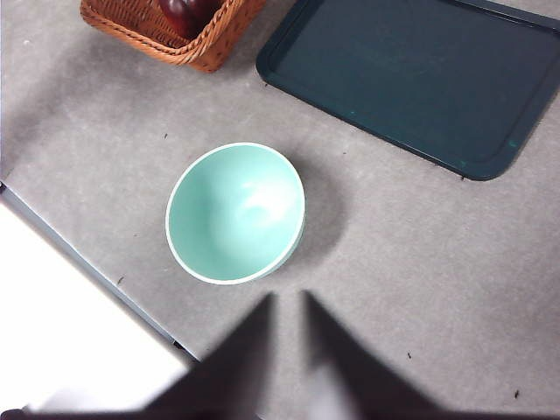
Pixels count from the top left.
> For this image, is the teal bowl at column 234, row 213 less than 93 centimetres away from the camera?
yes
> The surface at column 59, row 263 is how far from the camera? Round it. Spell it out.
forty-two centimetres
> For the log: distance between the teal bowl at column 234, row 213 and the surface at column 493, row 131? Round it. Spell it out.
twenty-four centimetres
